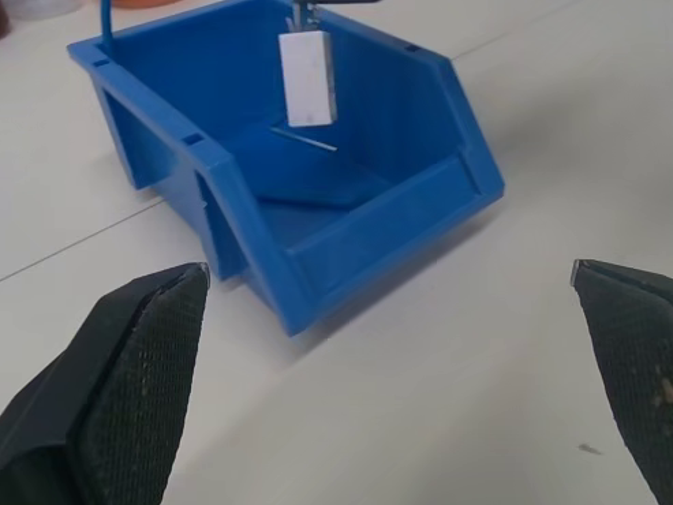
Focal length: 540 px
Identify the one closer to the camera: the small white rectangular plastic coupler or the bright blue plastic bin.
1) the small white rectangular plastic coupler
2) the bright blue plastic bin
1) the small white rectangular plastic coupler
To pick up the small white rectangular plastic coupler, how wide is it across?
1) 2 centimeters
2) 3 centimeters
1) 2 centimeters
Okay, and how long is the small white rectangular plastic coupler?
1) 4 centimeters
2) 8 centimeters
1) 4 centimeters
